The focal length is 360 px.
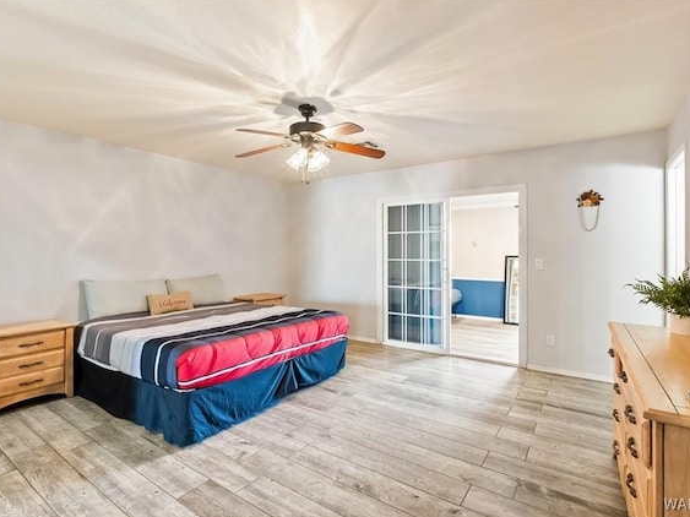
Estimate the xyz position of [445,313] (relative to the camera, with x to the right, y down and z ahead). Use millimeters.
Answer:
(1334, 727, 4764)

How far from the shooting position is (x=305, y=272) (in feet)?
19.6

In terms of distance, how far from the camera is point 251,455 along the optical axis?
2.38 m

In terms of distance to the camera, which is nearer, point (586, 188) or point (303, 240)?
point (586, 188)

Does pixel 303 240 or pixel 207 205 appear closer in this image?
pixel 207 205

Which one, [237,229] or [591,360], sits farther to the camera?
[237,229]

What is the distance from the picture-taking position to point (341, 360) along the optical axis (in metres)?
4.02

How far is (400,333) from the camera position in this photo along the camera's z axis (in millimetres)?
5172

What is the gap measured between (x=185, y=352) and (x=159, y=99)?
75.6 inches

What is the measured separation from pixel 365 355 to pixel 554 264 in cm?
247

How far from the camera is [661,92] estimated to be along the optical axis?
105 inches

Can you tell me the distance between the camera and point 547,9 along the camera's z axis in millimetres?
1742

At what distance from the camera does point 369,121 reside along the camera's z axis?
3.21 meters

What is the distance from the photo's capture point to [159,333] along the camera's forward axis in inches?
115

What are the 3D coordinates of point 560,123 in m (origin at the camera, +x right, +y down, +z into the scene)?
(1.97, -1.24, 3.28)

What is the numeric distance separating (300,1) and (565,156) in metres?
3.42

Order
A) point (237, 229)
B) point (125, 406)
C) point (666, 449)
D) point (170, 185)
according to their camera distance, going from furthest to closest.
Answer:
point (237, 229), point (170, 185), point (125, 406), point (666, 449)

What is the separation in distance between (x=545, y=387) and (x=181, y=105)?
4185 mm

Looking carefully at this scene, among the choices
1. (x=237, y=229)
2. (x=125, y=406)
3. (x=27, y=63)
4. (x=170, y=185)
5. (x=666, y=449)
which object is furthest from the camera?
(x=237, y=229)

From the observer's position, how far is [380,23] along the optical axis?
1.83 m

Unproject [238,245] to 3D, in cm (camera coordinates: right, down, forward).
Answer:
(-160, -19, 532)

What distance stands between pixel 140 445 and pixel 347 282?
3.52 metres

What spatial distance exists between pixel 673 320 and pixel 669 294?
176 mm
